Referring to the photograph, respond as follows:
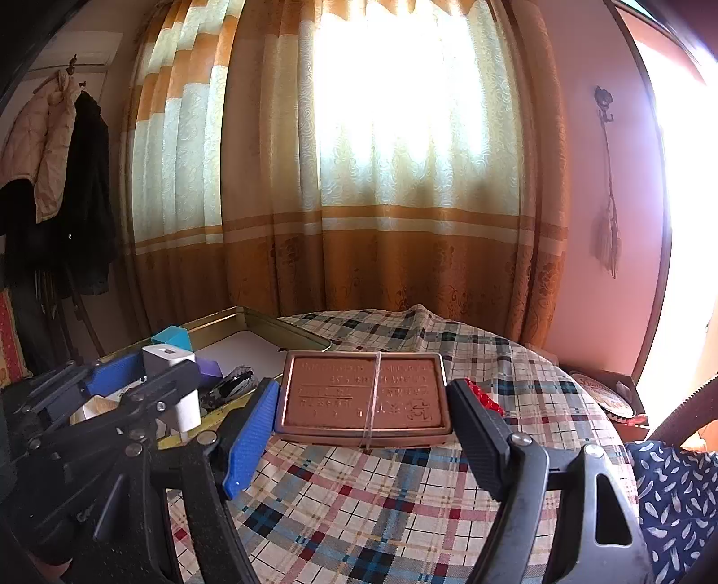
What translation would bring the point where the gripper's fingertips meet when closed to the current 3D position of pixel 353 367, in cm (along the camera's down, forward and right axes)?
(-1.1, -0.8, -0.5)

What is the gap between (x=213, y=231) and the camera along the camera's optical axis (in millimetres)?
841

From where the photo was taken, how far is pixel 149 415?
0.085m

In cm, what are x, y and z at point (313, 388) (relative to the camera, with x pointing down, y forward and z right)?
(3.4, 11.4, -2.1)

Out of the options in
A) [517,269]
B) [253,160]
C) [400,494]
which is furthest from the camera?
[253,160]

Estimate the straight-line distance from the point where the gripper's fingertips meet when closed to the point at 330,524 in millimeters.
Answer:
113

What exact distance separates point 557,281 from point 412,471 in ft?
1.845

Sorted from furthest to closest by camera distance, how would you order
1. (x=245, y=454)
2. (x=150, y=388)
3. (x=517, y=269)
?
(x=517, y=269) > (x=150, y=388) > (x=245, y=454)

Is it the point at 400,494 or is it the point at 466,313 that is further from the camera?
the point at 466,313

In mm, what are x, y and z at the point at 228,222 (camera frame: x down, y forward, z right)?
(-251, 698, -383)

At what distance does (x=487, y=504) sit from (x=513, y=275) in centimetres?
54.3

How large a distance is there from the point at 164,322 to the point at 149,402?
4.660 feet

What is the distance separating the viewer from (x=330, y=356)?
12.5 centimetres

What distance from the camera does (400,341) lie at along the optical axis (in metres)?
0.395

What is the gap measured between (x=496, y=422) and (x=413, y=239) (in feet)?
2.036

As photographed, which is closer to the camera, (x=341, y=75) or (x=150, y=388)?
(x=150, y=388)

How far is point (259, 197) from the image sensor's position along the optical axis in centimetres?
71.7

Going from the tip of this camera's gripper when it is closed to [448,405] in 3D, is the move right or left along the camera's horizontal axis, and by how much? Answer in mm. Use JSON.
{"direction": "right", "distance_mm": 35}

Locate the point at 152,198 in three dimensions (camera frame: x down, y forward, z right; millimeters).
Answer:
(-530, 950, -996)

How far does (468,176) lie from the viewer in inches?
23.59

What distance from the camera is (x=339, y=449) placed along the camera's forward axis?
214mm

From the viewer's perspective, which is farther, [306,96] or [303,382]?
[306,96]

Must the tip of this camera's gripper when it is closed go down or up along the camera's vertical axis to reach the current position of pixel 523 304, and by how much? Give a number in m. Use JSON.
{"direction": "up", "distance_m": 0.048}

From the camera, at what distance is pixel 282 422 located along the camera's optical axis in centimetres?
10.2

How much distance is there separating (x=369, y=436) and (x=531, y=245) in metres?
0.590

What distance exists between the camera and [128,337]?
4.384ft
